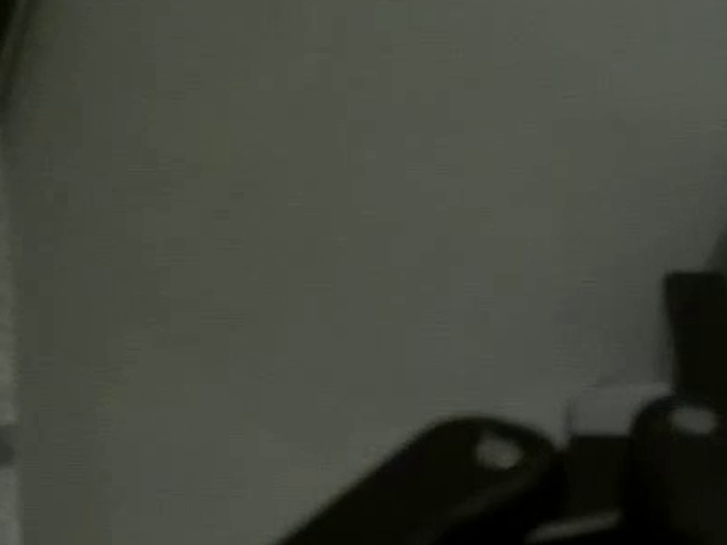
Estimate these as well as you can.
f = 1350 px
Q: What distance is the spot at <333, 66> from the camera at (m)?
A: Roughly 0.173 meters from the viewpoint.
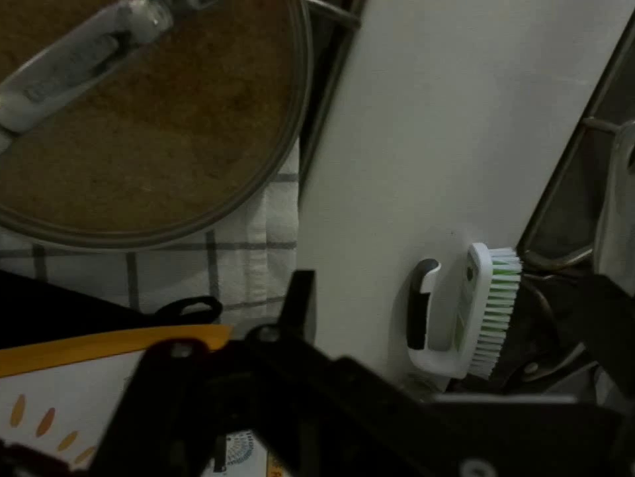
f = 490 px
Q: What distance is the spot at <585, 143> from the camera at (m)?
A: Roughly 0.334 meters from the viewpoint.
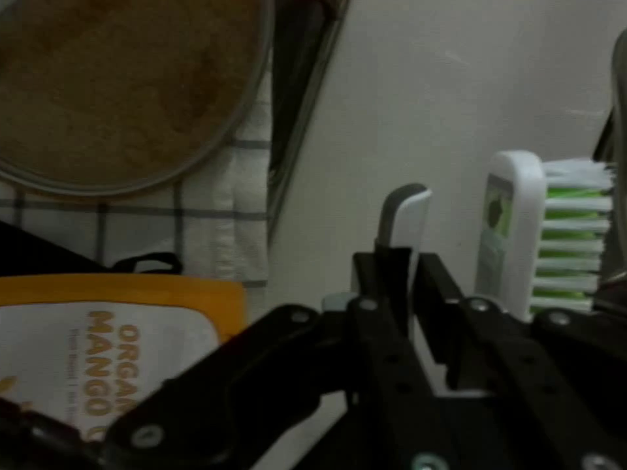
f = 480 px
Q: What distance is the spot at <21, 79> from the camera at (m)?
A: Roughly 0.219 meters from the viewpoint.
